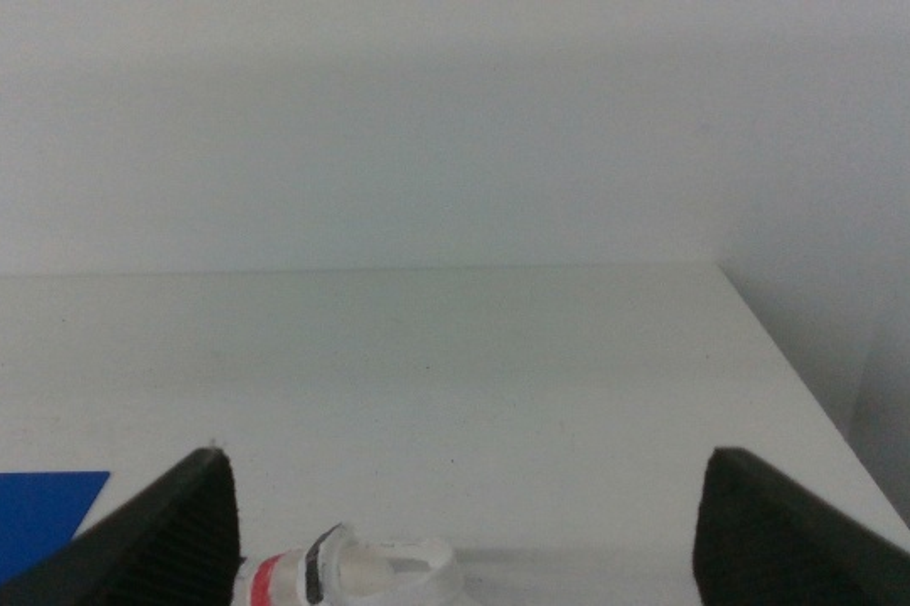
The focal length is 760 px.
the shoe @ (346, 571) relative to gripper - left by 3 cm, down by 11 cm and forward by 12 cm
